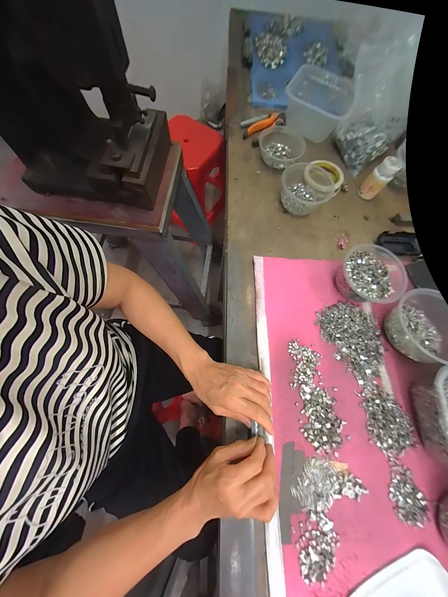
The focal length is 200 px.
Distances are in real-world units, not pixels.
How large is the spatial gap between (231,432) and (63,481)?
0.22 m

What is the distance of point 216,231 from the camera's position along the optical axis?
3.986 ft

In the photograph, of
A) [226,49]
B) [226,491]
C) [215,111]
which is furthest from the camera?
[215,111]

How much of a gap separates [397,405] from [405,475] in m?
0.10

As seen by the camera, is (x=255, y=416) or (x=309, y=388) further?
(x=309, y=388)

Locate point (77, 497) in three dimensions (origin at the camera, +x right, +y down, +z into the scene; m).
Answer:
(-0.174, 0.237, 0.233)

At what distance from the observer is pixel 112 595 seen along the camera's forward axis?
0.24 meters

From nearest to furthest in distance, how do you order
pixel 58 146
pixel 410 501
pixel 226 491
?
pixel 226 491 < pixel 410 501 < pixel 58 146

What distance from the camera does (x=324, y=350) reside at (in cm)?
36.6

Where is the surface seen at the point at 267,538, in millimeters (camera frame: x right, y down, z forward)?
(63, 345, 281)

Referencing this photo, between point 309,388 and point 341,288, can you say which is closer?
point 309,388

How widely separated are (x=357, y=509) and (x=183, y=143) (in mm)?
1213

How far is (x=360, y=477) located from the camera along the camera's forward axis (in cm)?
30.8

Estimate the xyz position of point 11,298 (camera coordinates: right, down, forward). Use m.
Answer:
(-0.183, 0.000, 0.169)

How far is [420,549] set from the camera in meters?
0.28

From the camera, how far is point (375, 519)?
29.4 centimetres

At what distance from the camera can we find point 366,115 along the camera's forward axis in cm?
47.3

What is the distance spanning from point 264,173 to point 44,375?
22.62 inches

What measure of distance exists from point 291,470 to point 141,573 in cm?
23.0

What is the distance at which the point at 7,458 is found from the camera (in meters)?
0.17

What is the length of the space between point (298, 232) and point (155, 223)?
1.122ft

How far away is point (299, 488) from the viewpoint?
0.981 feet

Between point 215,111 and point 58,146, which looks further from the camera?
point 215,111
